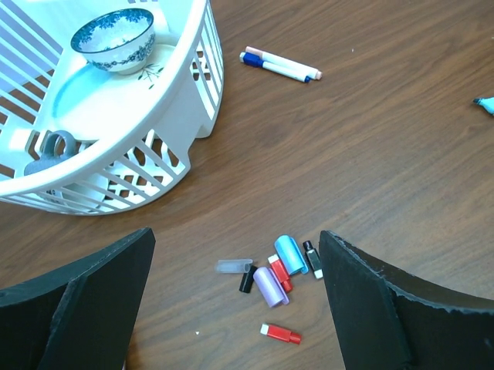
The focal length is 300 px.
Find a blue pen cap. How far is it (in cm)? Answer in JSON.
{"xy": [285, 244], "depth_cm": 32.2}
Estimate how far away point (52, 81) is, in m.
0.468
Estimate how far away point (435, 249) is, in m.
0.310
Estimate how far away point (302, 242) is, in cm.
33.8
